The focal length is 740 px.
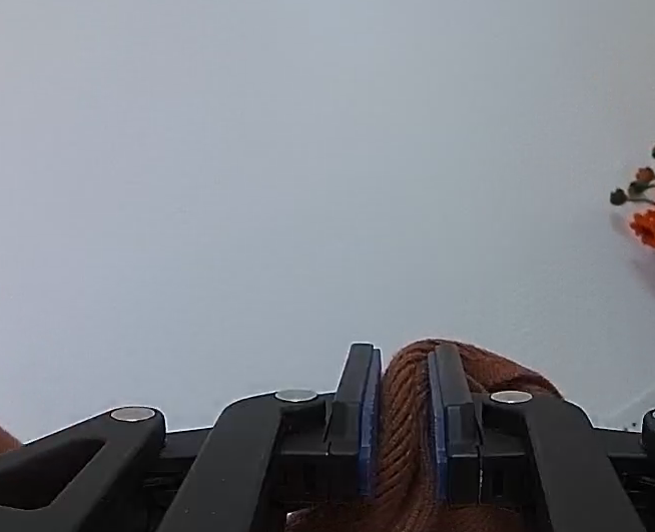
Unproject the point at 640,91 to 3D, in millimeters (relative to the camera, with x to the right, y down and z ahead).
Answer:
(518, -284, 1150)

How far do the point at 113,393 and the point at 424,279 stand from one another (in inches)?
18.10

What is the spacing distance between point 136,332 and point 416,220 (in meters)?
0.422

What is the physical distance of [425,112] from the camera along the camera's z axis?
3.602 feet

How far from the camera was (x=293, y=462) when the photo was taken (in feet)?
0.304

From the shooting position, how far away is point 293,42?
1.089m

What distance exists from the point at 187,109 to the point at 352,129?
24.0 cm

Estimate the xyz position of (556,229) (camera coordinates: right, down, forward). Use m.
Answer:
(0.344, -0.051, 1.099)

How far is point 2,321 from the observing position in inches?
38.25

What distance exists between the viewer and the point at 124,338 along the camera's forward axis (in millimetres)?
994

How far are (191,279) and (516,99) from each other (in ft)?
1.836

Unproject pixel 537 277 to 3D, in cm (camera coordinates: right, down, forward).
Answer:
(30.8, 1.9, 108.4)

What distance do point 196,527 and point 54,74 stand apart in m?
1.081

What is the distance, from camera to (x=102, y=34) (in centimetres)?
105.2

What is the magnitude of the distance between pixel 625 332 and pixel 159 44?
82.6 centimetres

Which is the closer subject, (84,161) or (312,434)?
(312,434)

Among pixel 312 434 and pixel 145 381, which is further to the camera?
pixel 145 381

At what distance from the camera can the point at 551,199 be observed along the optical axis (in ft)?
3.621

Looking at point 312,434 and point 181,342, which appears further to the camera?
point 181,342

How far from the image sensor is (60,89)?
3.382 ft

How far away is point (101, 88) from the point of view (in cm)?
103.9
